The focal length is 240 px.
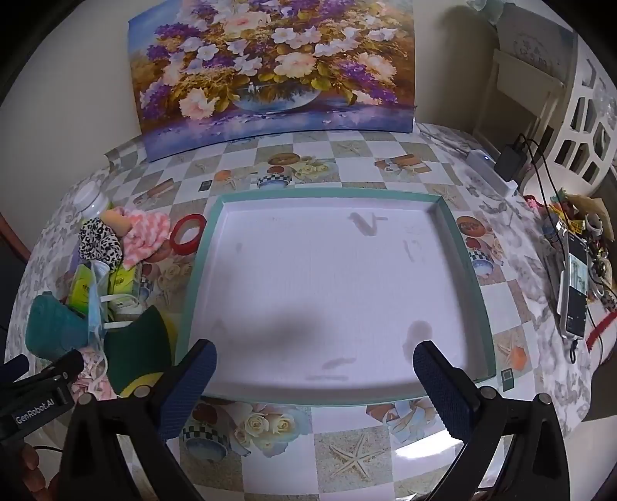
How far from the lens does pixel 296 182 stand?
326 millimetres

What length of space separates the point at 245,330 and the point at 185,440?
0.134 metres

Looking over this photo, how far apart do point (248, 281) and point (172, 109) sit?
16.50 inches

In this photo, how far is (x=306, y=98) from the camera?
1.198 feet

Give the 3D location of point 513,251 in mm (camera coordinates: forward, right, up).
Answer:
(259, 300, 30)

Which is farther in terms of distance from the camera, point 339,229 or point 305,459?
point 339,229

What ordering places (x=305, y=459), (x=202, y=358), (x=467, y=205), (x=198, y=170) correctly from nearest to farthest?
(x=202, y=358)
(x=305, y=459)
(x=467, y=205)
(x=198, y=170)

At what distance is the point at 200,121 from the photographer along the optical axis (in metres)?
0.369

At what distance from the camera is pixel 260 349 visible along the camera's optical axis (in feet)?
0.685

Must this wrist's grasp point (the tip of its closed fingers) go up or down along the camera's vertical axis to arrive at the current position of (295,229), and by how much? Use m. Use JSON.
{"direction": "up", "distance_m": 0.087}

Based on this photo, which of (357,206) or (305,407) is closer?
(305,407)

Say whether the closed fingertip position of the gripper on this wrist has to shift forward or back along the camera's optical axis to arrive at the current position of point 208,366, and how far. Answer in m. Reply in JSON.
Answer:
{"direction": "back", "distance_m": 0.039}

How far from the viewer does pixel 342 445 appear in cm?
16.4

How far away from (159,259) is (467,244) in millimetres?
410

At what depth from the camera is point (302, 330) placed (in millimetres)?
217

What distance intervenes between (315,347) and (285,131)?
0.404 m

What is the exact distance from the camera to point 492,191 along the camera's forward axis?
12.85 inches

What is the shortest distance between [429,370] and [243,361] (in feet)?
0.554

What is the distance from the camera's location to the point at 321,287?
0.239 metres

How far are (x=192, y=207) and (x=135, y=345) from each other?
0.716ft

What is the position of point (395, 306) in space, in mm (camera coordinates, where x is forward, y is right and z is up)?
(226, 83, -35)

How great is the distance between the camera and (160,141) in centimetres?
38.0

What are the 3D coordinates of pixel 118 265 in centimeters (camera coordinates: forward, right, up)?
(23.2, -25.2, 0.8)

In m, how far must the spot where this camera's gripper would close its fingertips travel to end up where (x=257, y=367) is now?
0.102

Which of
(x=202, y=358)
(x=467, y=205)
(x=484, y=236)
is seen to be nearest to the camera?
(x=202, y=358)

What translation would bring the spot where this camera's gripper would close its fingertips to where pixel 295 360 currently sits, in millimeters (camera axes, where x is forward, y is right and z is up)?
(74, -17, -44)

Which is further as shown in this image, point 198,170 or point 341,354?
point 198,170
